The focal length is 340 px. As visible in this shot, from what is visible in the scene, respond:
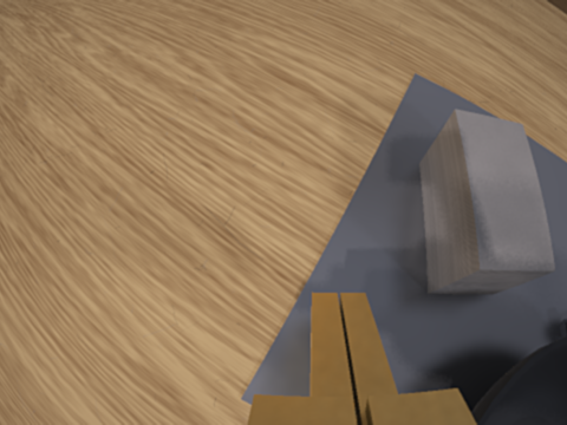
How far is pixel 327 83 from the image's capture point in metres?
0.22

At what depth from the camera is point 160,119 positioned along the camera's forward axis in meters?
0.21

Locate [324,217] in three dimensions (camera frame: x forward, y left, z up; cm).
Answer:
(18.5, -2.2, -0.3)

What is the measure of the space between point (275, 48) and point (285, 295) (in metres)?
0.18

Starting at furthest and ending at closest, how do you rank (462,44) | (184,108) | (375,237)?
(462,44) → (184,108) → (375,237)

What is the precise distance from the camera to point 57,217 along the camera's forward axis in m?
0.18

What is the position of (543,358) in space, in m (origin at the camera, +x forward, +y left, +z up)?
(0.125, -0.129, -0.074)

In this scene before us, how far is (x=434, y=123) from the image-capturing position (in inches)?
8.25

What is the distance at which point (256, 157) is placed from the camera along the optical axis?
199mm

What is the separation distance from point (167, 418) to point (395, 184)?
0.584ft

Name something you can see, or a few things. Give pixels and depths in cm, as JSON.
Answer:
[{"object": "block", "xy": [482, 208], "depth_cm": 12.7}]

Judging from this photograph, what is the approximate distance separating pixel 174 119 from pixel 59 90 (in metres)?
0.12

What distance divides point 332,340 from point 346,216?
10.5cm

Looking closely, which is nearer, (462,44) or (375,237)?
(375,237)

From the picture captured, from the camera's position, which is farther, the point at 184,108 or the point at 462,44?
the point at 462,44

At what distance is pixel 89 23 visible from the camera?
0.859 ft

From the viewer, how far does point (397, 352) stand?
0.15 metres

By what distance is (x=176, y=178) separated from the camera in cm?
19.4
